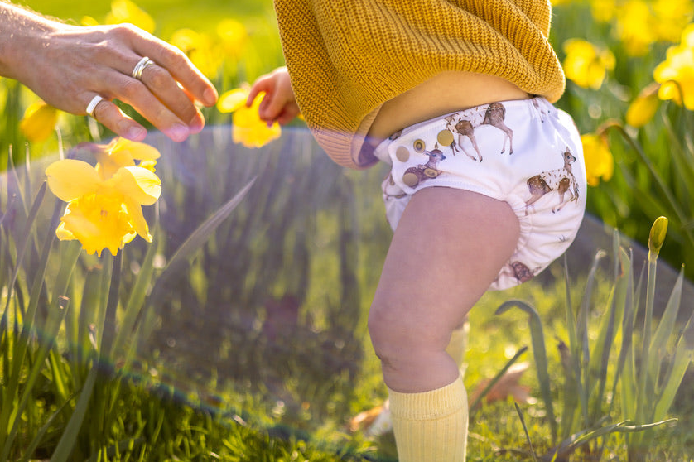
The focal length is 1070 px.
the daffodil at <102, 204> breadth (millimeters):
78
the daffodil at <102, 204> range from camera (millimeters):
870
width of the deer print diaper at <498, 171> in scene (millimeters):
182
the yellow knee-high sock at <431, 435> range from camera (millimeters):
936
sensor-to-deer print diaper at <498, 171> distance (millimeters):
924
